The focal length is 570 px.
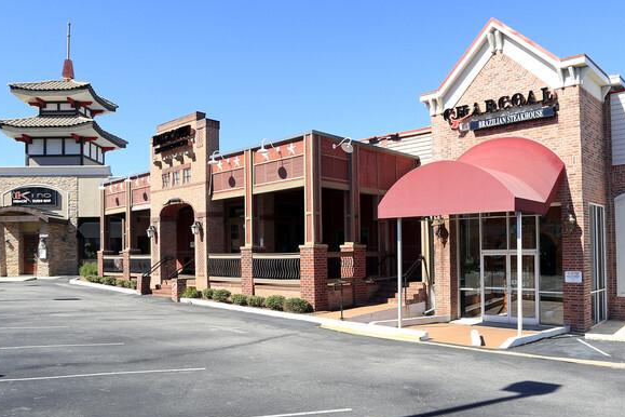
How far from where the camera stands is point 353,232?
22.6 m

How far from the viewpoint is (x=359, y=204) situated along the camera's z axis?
83.3ft

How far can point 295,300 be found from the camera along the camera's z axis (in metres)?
20.2

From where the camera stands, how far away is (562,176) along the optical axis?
15.5 metres

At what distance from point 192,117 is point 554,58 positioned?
18.1m

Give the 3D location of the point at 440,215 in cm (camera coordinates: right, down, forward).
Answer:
(375, 20, 1639)

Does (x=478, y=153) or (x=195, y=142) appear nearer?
(x=478, y=153)

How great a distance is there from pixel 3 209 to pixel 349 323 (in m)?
33.7

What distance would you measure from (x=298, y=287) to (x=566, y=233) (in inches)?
393

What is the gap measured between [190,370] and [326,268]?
10.3 metres

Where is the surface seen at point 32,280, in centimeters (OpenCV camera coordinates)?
(-1914, 487, 4049)

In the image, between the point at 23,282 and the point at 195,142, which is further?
the point at 23,282

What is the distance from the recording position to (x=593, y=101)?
54.1 feet

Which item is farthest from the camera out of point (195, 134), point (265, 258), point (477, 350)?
point (195, 134)

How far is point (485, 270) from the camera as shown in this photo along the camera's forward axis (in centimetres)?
1746

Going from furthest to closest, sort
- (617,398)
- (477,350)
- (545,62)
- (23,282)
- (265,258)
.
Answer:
(23,282) > (265,258) > (545,62) > (477,350) > (617,398)

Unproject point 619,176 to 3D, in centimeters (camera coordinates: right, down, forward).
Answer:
(949, -98, 1705)

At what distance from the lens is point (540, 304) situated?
16424 millimetres

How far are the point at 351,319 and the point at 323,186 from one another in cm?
593

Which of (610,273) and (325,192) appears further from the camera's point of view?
(325,192)

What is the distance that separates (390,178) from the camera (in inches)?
980

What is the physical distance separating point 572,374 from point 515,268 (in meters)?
6.71

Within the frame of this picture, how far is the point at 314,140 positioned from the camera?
2155 centimetres
